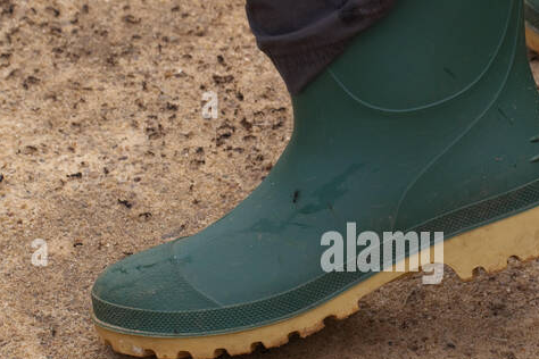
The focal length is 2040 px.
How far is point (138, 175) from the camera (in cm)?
135.3
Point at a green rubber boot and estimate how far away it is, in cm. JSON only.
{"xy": [376, 175], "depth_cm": 118.4}
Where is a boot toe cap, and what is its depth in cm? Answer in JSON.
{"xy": [146, 291], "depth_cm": 118.7}
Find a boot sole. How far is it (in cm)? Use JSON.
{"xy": [339, 307], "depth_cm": 119.7}
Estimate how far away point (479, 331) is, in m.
1.23
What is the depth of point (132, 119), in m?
1.40
